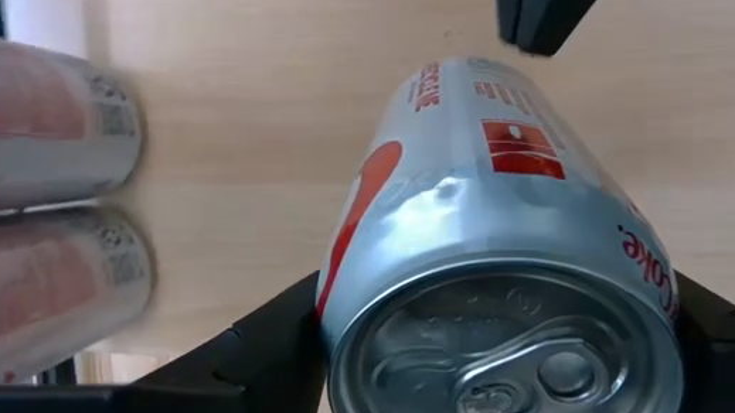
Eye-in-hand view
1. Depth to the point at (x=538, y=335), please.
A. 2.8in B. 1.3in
A.
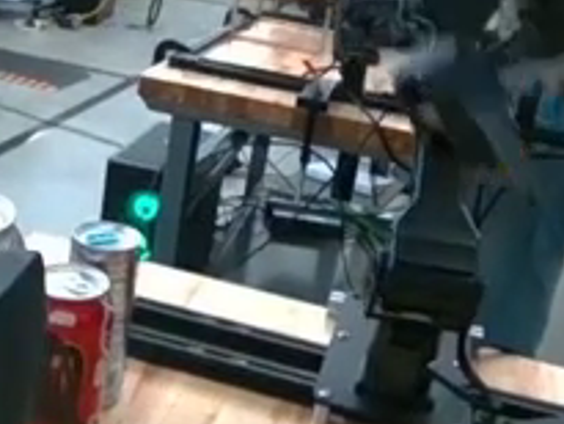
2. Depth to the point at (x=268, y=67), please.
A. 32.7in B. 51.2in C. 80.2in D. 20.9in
C.
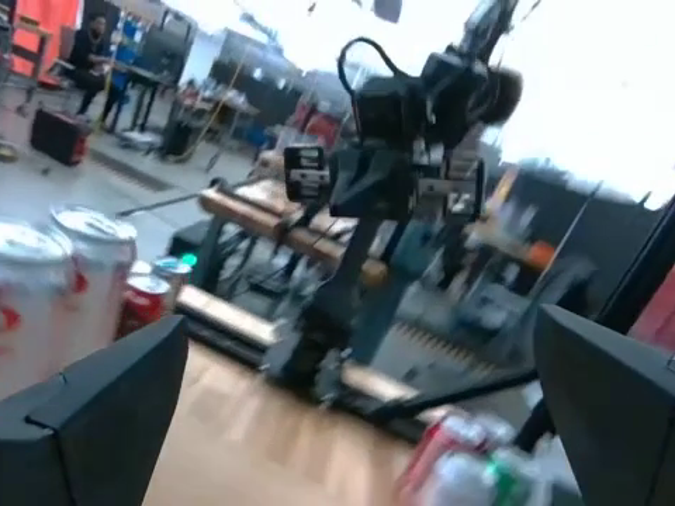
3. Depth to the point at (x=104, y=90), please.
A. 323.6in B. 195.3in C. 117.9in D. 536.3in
B.
